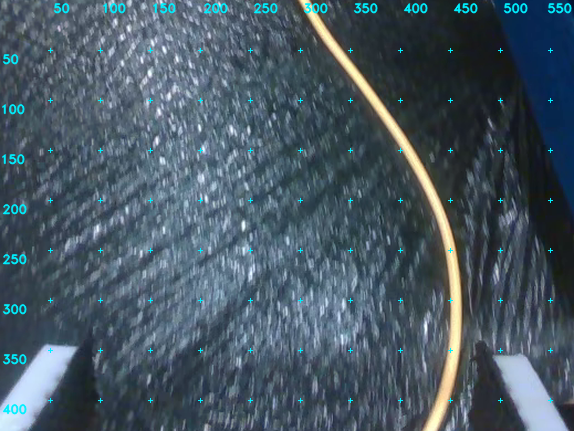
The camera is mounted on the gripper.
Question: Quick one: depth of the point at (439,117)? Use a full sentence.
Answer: In this image, the depth of the point at (439,117) is roughly 16.5in.

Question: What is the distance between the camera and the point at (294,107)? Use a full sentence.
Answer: Judging by eye, the point at (294,107) is 16.3in from the camera.

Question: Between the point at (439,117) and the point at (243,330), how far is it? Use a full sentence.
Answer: The distance separating the point at (243,330) and the point at (439,117) is roughly 7.0in.

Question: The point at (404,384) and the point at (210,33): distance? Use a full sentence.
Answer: Measured point to point, the point at (404,384) and the point at (210,33) are 9.5in apart.

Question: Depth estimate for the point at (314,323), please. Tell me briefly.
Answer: The point at (314,323) is at a depth of 15.2in.

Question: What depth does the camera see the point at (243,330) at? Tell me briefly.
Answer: The point at (243,330) is at a depth of 15.1in.

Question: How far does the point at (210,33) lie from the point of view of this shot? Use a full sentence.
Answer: The z-distance from the camera to the point at (210,33) is 16.7in.

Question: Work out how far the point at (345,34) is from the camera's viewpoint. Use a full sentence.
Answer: The range from the camera to the point at (345,34) is 16.9in.

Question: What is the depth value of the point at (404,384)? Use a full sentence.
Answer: Judging by eye, the point at (404,384) is 15.1in from the camera.

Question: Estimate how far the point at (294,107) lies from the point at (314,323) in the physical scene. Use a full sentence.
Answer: distance from the point at (314,323) to the point at (294,107) is roughly 5.2in

